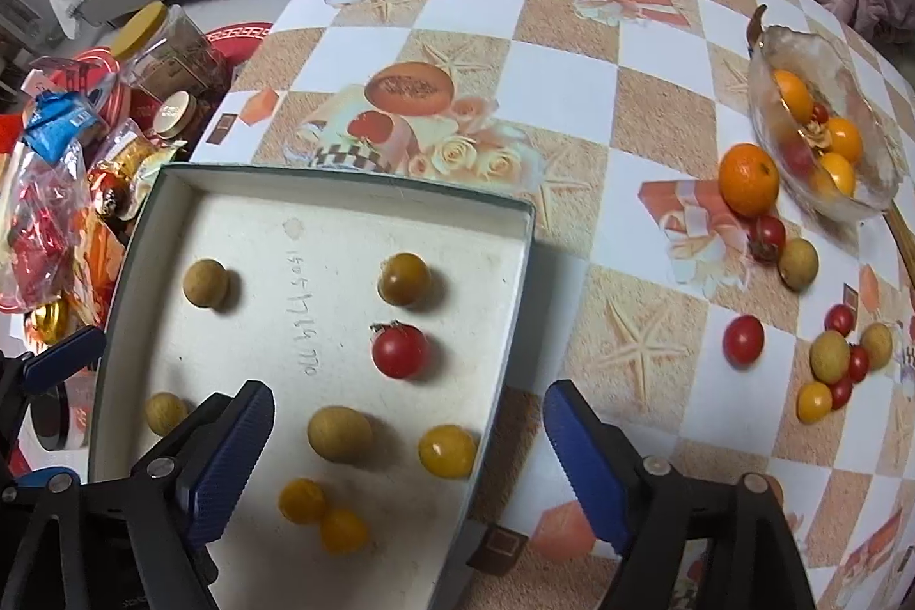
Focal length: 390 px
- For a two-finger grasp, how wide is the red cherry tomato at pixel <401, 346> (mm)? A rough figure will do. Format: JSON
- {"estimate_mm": 22}
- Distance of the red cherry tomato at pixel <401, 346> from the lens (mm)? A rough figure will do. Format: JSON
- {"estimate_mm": 151}
